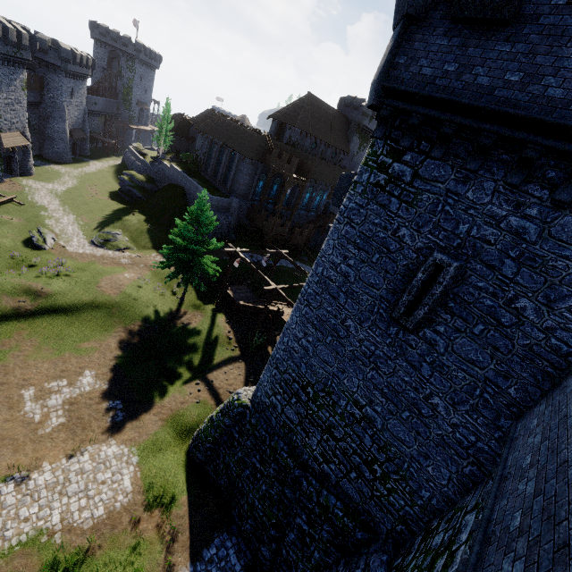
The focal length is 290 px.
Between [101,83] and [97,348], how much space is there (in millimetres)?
77058

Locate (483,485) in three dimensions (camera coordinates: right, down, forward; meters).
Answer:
(5.08, 5.13, 7.34)

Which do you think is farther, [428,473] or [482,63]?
[428,473]

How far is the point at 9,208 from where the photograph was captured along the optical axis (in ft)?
106

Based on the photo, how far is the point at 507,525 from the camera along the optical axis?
3.70m

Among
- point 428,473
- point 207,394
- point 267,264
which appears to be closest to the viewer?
point 428,473

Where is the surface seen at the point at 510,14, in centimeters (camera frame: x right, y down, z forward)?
(481, -580, 612)

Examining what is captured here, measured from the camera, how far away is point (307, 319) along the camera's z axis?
11.6 meters

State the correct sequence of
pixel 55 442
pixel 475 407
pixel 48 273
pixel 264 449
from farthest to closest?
pixel 48 273
pixel 55 442
pixel 264 449
pixel 475 407

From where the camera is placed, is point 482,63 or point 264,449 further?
point 264,449

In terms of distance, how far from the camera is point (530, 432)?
5566 mm

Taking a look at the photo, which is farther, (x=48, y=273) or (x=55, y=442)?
(x=48, y=273)

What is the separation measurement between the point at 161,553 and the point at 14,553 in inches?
212

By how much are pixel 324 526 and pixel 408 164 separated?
13.2 metres

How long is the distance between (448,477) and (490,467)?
1266mm

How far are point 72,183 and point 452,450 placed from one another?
56.4 meters

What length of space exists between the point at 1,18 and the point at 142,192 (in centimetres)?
2207

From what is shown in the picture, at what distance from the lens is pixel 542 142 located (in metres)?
6.16

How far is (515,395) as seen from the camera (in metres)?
7.10

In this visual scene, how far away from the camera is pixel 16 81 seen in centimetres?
3541

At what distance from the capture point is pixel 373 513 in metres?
10.1

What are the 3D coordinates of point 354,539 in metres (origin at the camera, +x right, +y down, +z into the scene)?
(2.44, 9.04, 10.20)

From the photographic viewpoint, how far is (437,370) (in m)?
8.32
